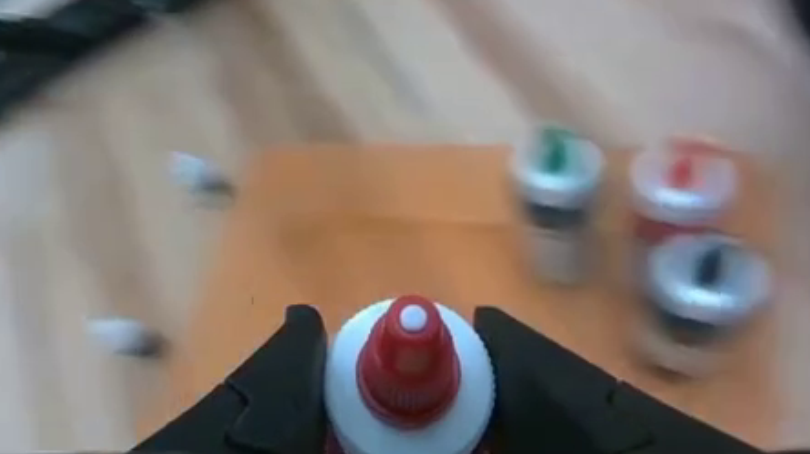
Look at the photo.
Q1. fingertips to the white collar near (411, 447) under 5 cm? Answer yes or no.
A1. Yes.

